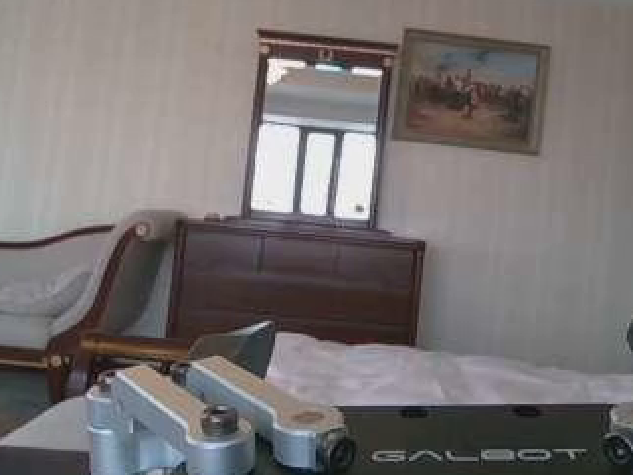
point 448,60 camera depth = 14 feet
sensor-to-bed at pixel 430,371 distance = 6 feet
